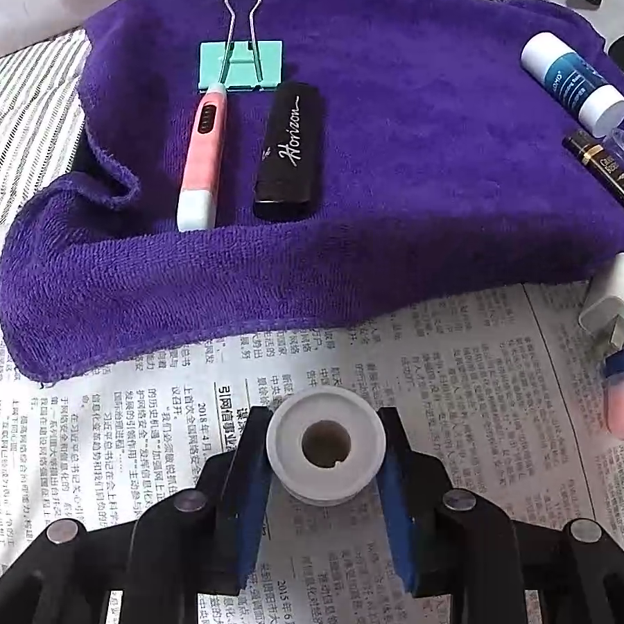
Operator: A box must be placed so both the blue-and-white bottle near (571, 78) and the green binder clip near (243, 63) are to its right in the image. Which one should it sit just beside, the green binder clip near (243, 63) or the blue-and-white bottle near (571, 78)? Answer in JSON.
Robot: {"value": "the green binder clip"}
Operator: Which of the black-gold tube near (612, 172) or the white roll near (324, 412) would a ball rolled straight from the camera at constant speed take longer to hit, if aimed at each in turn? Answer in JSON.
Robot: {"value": "the black-gold tube"}
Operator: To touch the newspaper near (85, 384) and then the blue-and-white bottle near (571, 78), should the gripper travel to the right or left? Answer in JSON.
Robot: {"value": "right"}
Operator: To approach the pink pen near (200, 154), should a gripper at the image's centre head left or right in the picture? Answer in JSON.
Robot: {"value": "left"}
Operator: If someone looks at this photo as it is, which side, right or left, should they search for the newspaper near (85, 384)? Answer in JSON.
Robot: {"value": "left"}
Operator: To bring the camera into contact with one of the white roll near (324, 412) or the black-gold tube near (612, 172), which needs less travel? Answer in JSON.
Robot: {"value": "the white roll"}
